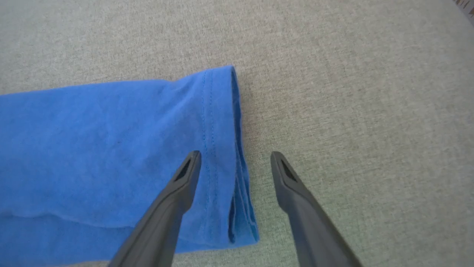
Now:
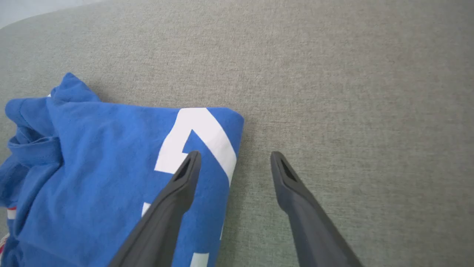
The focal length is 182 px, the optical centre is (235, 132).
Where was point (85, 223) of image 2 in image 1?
out of view
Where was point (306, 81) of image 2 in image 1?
[129, 30]
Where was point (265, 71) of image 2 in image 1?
[91, 32]
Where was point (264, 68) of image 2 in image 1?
[90, 29]
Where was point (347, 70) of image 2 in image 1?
[170, 9]
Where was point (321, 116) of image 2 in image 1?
[143, 61]
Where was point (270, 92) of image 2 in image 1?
[94, 51]
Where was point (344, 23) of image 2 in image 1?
out of view
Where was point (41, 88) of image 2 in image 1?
out of view
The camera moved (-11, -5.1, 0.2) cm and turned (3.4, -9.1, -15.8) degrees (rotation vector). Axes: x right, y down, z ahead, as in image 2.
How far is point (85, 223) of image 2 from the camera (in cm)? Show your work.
Same point in image 1: out of view, so can't triangulate
Depth by eye ≈ 12.2 cm
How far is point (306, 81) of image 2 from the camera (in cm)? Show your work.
Same point in image 1: (129, 30)
Lens distortion: small
Without the rotation = (129, 30) rotated by (-3.4, 9.1, 15.8) degrees = (194, 31)
Parallax in x = 194 − 306 = -112 px
Pixels from centre = 194 − 235 = -41 px
Depth = (focal length × move right − pixels from centre × move ahead) ÷ parallax = (182 × (-11) − (-41) × 0.2) ÷ (-112) = (-2002 − (-8.2)) ÷ (-112) = -1993.8 ÷ (-112) = 17.8 cm
